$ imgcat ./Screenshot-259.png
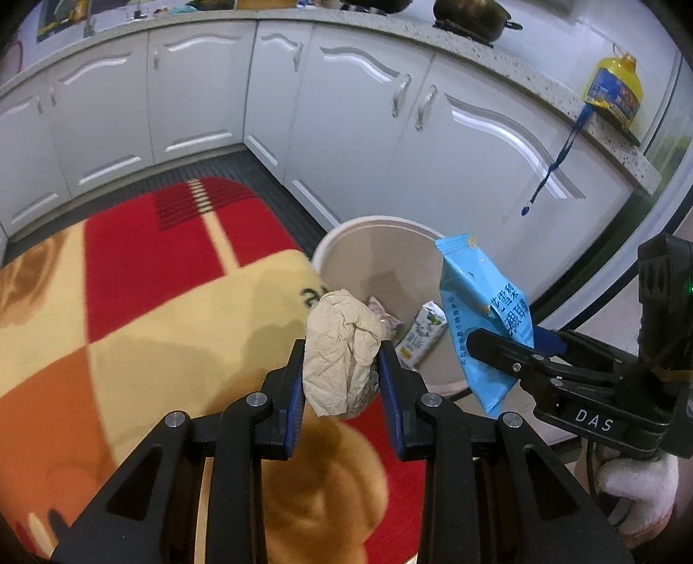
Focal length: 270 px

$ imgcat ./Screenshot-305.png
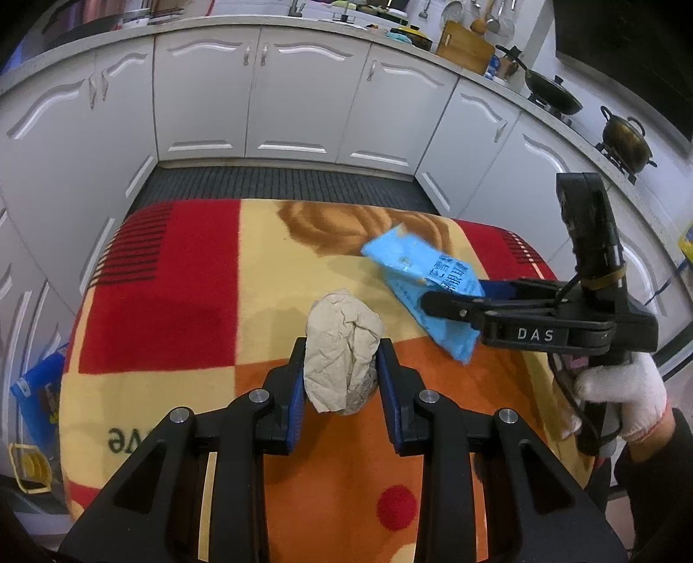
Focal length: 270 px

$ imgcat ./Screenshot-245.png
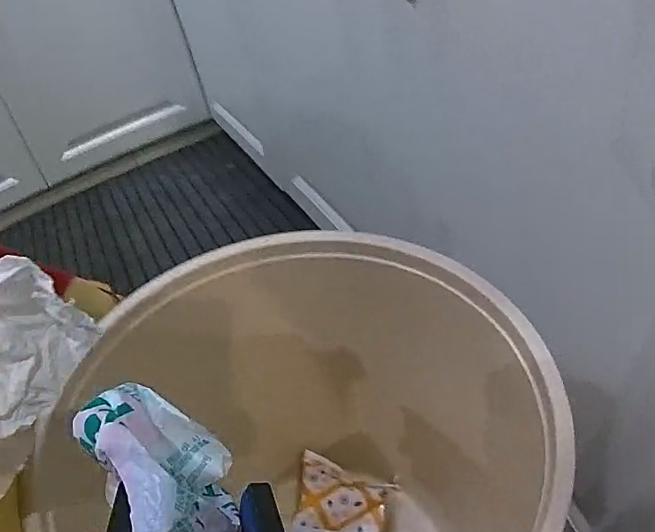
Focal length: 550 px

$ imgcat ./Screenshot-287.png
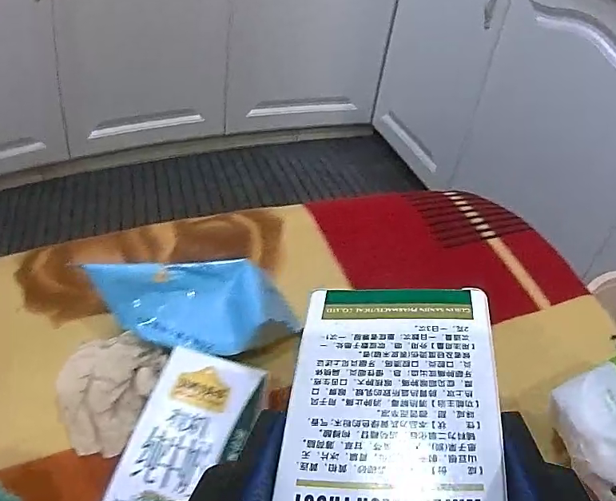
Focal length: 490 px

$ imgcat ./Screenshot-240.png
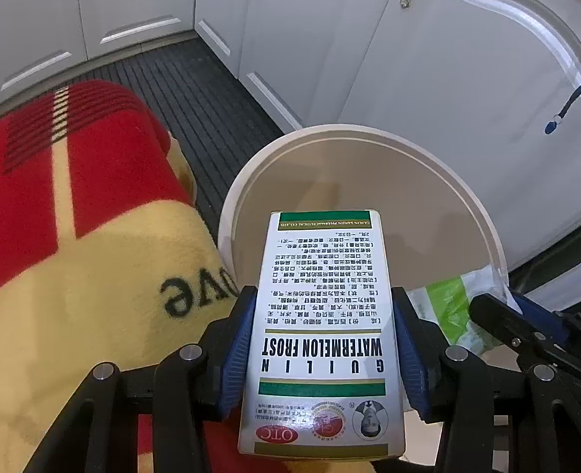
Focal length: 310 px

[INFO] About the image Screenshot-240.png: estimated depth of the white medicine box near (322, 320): 10.2 centimeters
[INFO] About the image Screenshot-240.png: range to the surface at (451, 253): 32.2 centimeters
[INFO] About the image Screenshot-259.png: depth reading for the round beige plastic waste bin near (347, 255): 40.7 centimeters
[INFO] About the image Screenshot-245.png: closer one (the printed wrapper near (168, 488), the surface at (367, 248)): the printed wrapper near (168, 488)
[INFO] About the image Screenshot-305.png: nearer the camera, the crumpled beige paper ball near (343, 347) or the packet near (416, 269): the crumpled beige paper ball
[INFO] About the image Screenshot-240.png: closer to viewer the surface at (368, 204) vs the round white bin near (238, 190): the round white bin near (238, 190)
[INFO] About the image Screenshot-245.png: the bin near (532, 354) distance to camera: 25.3 centimeters
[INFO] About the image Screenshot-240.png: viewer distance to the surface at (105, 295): 11.7 centimeters
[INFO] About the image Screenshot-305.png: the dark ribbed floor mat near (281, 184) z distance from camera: 114.5 centimeters
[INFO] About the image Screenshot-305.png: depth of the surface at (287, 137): 110.2 centimeters
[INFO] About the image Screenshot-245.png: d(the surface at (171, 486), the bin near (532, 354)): 20.2 centimeters
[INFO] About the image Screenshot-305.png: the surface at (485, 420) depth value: 6.6 centimeters
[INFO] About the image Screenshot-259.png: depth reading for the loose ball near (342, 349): 10.3 centimeters
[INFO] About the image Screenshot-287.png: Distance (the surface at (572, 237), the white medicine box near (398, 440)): 87.3 centimeters
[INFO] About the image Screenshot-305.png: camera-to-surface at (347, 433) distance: 14.8 centimeters
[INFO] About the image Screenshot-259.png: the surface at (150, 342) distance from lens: 14.7 centimeters
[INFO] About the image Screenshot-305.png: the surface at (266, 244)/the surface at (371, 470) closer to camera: the surface at (371, 470)
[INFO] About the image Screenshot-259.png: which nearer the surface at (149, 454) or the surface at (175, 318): the surface at (149, 454)
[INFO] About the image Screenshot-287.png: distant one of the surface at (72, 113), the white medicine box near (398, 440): the surface at (72, 113)
